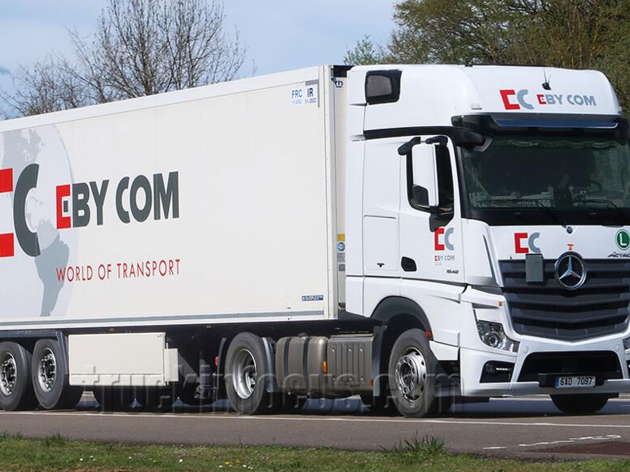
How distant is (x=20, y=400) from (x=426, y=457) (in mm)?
11339

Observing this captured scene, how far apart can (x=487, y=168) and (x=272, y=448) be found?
4649 millimetres

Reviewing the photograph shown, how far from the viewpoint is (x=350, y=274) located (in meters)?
18.8

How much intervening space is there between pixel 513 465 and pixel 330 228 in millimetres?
6708

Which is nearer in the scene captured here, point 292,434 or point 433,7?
point 292,434

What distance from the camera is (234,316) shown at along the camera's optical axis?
66.2 feet

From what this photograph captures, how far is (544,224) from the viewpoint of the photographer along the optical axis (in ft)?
58.0

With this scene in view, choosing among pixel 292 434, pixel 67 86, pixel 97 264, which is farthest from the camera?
pixel 67 86

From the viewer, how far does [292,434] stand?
16.7 metres

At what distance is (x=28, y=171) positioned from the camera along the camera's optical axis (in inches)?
908

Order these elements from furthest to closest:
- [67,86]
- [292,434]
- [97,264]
[67,86]
[97,264]
[292,434]

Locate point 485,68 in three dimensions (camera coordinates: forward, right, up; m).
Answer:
(18.20, 1.94, 1.90)

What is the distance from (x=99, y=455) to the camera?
1415cm

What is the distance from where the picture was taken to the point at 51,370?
908 inches

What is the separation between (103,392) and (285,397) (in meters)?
3.89

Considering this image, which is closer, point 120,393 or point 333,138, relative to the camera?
point 333,138

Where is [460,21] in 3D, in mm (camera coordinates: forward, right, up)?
(50180, 4544, 6730)

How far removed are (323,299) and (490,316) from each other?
2.28 metres

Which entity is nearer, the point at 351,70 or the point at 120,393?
the point at 351,70

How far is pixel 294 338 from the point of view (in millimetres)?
19692

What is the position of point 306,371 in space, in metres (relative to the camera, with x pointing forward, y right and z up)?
(19.39, -0.10, -1.65)

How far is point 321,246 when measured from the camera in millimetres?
18962

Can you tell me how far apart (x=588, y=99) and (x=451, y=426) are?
4.24m
